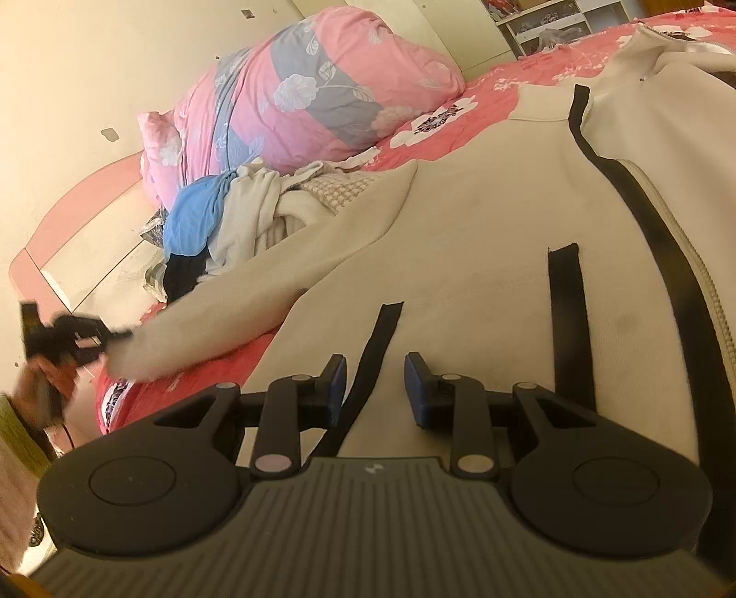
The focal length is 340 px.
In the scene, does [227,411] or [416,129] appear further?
[416,129]

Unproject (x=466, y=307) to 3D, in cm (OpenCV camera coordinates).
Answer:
(4.0, 0.8, 14.7)

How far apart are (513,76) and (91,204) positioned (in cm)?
133.2

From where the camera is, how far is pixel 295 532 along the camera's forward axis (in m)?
0.04

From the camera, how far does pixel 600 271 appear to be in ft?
0.37

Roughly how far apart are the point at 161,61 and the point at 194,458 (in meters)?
1.84

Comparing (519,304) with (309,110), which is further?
(309,110)

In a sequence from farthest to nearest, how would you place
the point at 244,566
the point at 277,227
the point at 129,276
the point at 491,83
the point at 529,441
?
1. the point at 129,276
2. the point at 491,83
3. the point at 277,227
4. the point at 529,441
5. the point at 244,566

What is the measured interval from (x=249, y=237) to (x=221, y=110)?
576 mm

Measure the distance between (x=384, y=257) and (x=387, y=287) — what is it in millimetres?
31

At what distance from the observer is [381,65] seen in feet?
2.29

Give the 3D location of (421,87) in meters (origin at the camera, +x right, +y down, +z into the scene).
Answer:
(0.115, -0.496, 0.729)

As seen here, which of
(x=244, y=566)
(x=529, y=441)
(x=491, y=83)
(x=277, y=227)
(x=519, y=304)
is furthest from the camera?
(x=491, y=83)

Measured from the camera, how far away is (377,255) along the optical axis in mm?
219

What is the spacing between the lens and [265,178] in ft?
1.50

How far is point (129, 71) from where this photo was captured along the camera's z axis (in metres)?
1.01

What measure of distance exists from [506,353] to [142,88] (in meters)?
1.71

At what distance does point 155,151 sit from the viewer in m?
0.79

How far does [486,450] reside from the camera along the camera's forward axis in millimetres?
61

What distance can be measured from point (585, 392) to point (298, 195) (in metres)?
0.42

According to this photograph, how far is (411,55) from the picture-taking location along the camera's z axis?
2.329ft

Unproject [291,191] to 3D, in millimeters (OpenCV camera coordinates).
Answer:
(-116, -137, 455)

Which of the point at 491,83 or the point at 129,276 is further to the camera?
the point at 129,276
